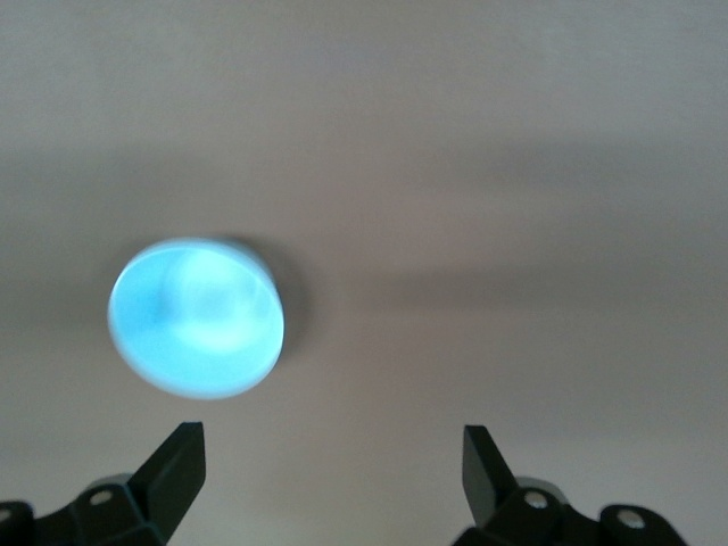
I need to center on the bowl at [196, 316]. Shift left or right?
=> Left
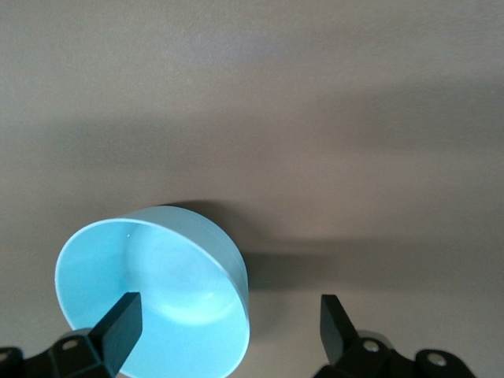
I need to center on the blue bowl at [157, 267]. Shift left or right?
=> Left
